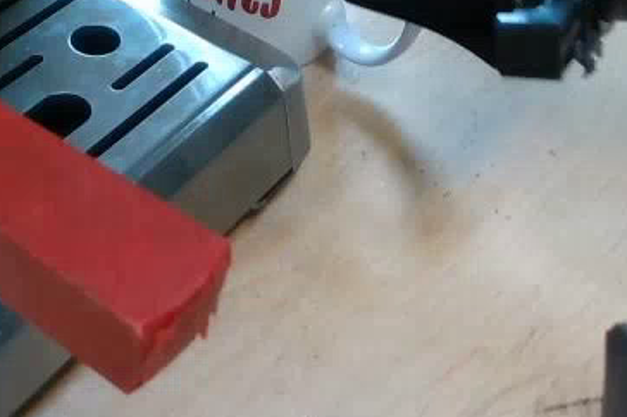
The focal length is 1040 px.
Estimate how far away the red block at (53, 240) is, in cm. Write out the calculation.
Real size ≈ 2.3 cm
Opposite edges: (9, 305), (104, 167)
Size in pixels = √((104 − 9)² + (305 − 167)²) = 168 px
Depth = focal length × real size / size in pixels = 1040 × 2.3 / 168 = 14.2 cm
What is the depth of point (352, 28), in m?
0.477
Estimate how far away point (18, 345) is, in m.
0.305
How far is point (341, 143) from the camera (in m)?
0.446
